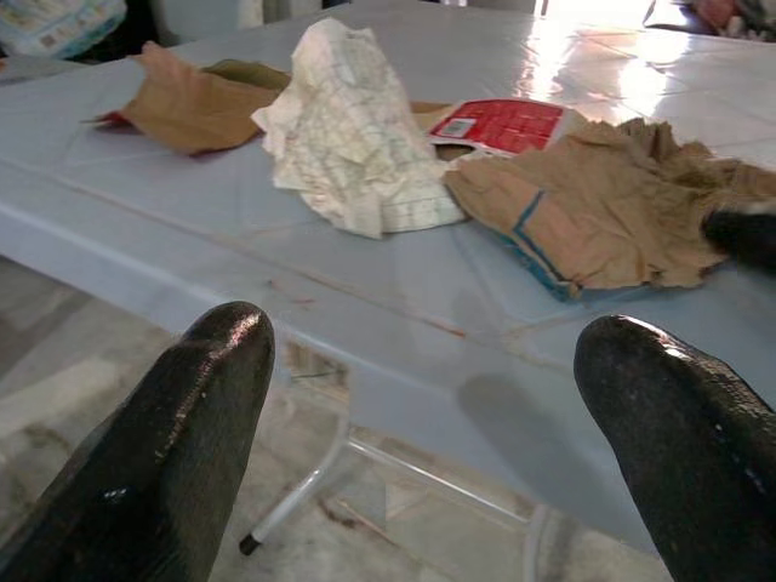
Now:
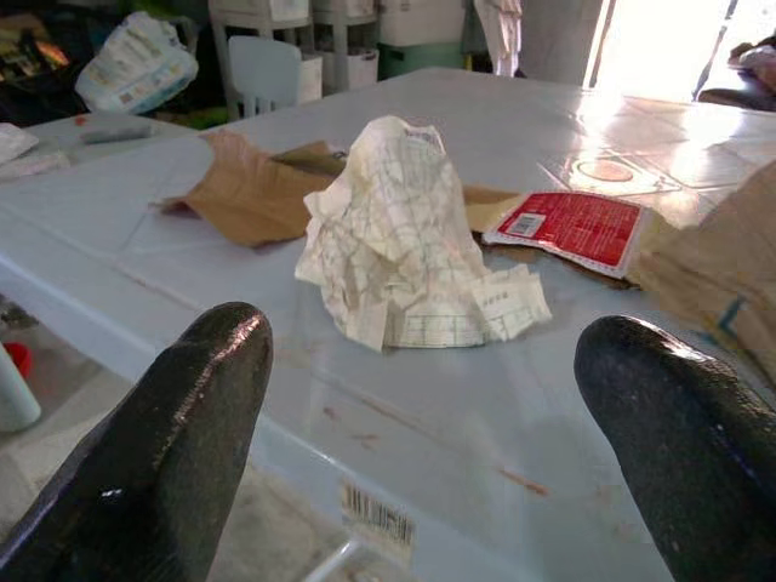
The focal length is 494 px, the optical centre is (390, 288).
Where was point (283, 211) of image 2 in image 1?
[220, 125]
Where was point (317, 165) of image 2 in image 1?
[252, 78]
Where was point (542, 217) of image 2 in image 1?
[472, 121]
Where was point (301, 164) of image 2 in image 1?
[235, 76]
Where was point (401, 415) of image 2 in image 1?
[337, 284]
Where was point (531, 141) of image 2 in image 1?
[469, 61]
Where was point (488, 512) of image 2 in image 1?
[412, 350]
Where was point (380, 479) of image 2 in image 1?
[317, 332]
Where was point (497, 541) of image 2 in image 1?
[420, 370]
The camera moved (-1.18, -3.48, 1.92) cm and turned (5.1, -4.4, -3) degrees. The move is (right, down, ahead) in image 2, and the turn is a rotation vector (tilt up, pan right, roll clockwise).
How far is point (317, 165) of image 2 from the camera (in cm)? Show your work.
Match in image 1: (252, 78)
Lens distortion: small
With the camera's turn undone = (252, 78) rotated by (-5.1, 4.4, 3) degrees = (305, 126)
Disparity in y = 126 - 165 = -39 px
Pixels from centre = 126 - 288 = -162 px
Depth = (focal length * move down - pixels from centre * move ahead) / disparity = (494 * (-3.48) - (-162) * 1.92) / (-39) = (-1719.12 - (-311.04)) / (-39) = -1408.08 / (-39) = 36.1 cm
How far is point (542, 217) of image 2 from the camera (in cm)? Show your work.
Match in image 1: (472, 121)
Lens distortion: small
With the camera's turn undone = (472, 121) rotated by (-5.1, 4.4, 3) degrees = (516, 172)
Disparity in y = 172 - 217 = -45 px
Pixels from centre = 172 - 288 = -116 px
Depth = (focal length * move down - pixels from centre * move ahead) / disparity = (494 * (-3.48) - (-116) * 1.92) / (-45) = (-1719.12 - (-222.72)) / (-45) = -1496.4 / (-45) = 33.3 cm
